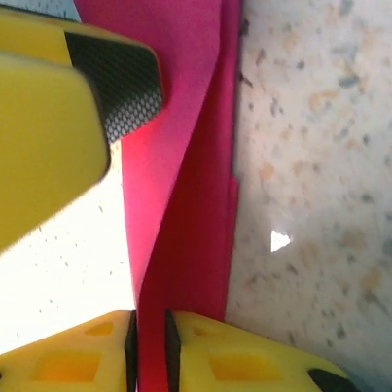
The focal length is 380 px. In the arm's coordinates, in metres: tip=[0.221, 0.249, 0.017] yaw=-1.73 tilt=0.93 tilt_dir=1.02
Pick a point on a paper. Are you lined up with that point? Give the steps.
Paper: pixel (174, 96)
Spot straight below the gripper: (159, 325)
Gap right in the image ≈ 0.001 m
Gap up in the image ≈ 0.056 m
Image right, in the arm's axes = (cos(yaw), sin(yaw)) = (cos(-1.73), sin(-1.73)) = (-0.159, -0.987)
Image up, in the arm's axes = (-sin(yaw), cos(yaw)) = (0.987, -0.159)
Move = gap right × image right + gap up × image up = 0.001 × (-0.159, -0.987) + 0.056 × (0.987, -0.159) = (0.055, -0.010) m
Target = tip + move = (0.221, 0.249) + (0.055, -0.010) = (0.276, 0.239) m
Distance to move = √(0.055² + (-0.010)²) = 0.056 m
Lined up (within 0.02 m)? 0.056 ≥ 0.02, so no
